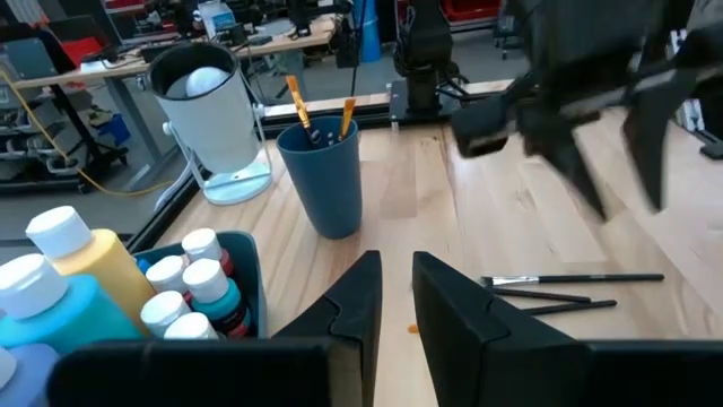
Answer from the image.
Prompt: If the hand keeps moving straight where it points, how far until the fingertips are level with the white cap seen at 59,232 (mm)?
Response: 107 millimetres.

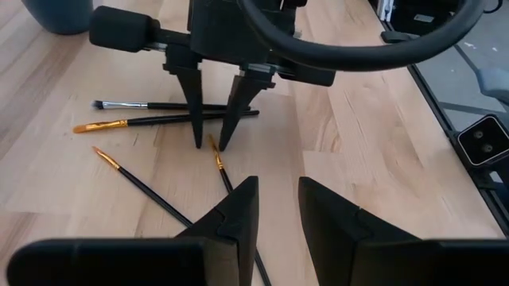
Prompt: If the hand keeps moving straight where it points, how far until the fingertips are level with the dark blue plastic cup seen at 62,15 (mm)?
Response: 214 millimetres.

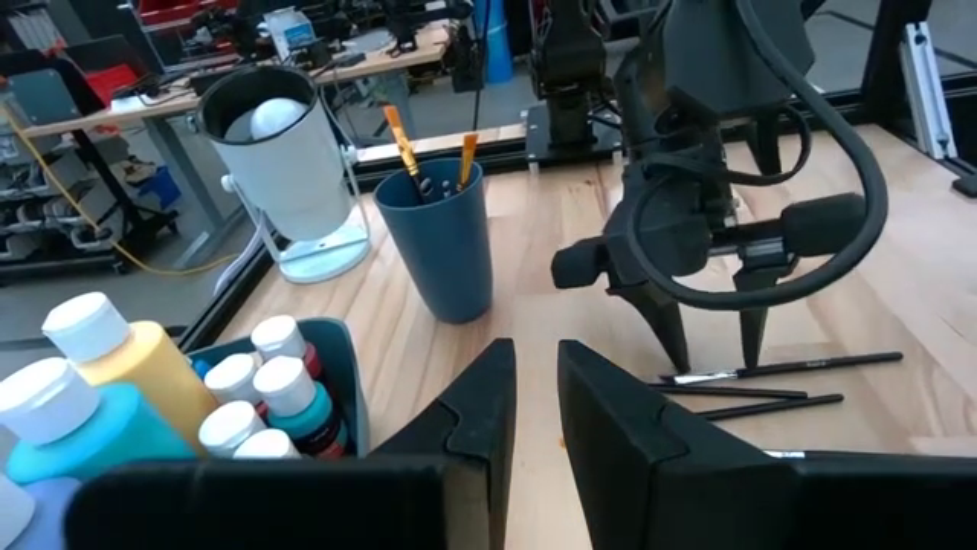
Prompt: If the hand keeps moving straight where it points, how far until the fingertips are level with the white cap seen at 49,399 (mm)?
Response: 64 millimetres.

